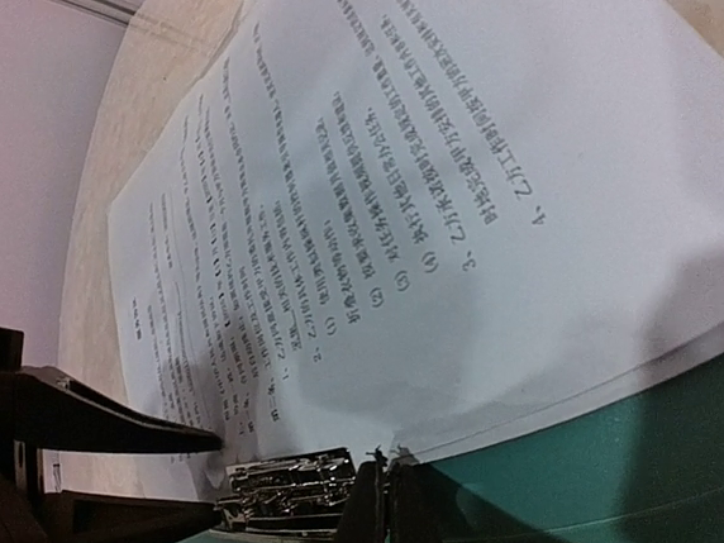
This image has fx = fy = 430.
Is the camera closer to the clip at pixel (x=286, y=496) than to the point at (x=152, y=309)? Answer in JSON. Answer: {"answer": true}
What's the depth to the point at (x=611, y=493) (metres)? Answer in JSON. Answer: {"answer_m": 0.068}
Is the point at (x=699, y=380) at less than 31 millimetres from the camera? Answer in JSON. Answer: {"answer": false}
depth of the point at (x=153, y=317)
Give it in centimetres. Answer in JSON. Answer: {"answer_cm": 21.0}
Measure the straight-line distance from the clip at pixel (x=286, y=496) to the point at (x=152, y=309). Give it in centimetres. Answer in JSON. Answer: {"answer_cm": 13.6}
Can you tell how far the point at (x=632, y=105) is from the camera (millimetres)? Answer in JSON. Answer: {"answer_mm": 70}
